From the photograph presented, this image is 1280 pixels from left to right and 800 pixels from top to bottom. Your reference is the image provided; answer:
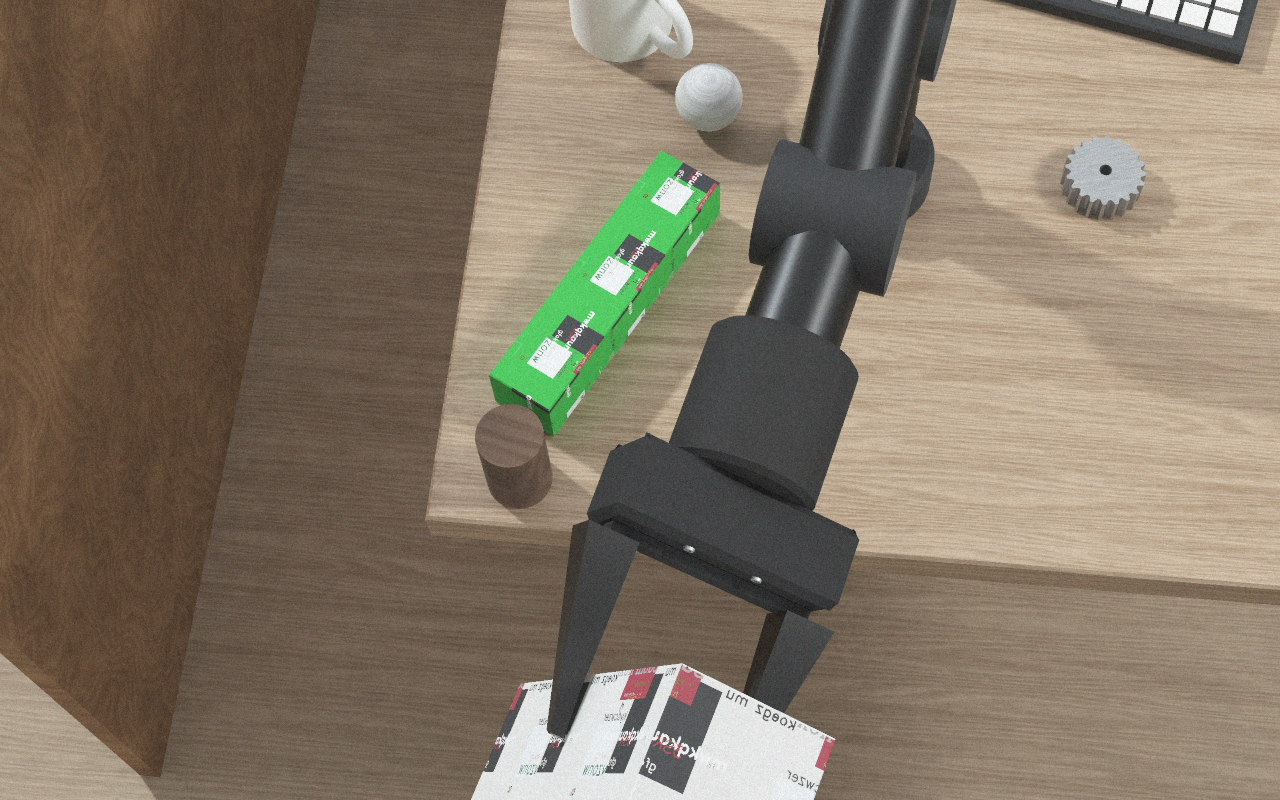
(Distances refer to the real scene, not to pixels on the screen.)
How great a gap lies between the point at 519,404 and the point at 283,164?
1.037 metres

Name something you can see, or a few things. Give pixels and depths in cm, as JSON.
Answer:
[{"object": "cylinder", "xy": [514, 456], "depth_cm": 108.6}, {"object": "box", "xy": [607, 291], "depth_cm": 115.6}]

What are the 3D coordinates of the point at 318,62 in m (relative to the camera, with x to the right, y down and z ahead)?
(-0.359, -0.377, 2.165)

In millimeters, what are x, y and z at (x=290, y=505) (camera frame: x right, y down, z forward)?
(-351, 106, 1945)

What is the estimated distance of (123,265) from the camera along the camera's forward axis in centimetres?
162.7

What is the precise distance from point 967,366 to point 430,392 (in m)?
0.920

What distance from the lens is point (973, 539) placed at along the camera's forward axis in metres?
1.123

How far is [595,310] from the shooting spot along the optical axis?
3.777ft

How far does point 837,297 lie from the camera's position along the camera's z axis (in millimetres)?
881

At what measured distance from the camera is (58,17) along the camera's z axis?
4.745ft

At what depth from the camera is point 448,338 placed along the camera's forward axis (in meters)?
2.016

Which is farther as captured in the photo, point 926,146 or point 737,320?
point 926,146

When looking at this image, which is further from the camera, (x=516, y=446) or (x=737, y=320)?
(x=516, y=446)

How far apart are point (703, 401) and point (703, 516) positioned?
0.053 m

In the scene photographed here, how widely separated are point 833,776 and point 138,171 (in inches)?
32.79

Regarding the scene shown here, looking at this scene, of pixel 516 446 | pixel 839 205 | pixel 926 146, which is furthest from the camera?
pixel 926 146

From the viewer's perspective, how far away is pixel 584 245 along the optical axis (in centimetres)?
121.4

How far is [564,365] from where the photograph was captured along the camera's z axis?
1.137m
